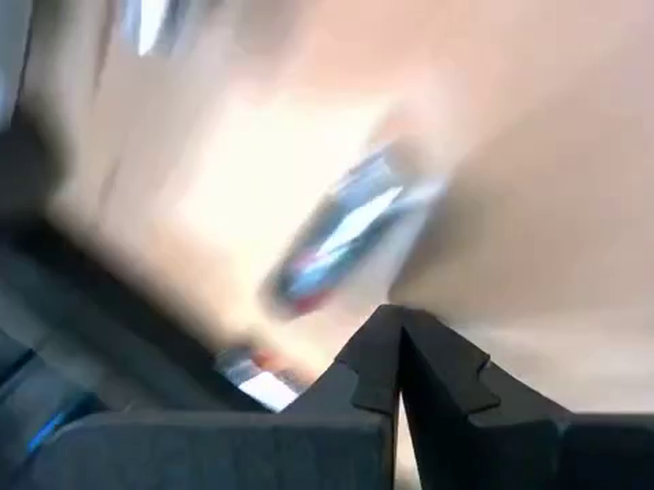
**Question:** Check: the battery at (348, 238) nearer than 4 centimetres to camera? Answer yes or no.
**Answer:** no

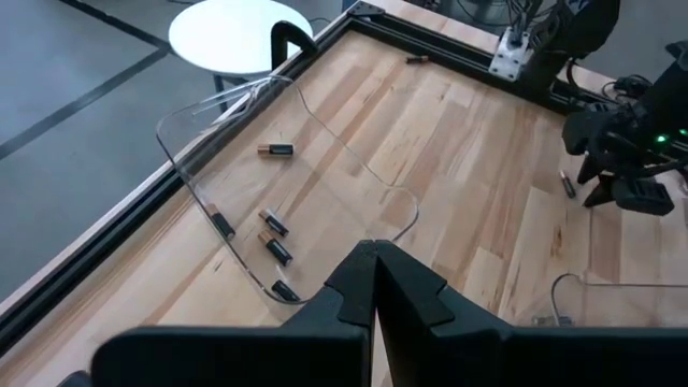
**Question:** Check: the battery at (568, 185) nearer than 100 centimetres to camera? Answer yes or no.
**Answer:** yes

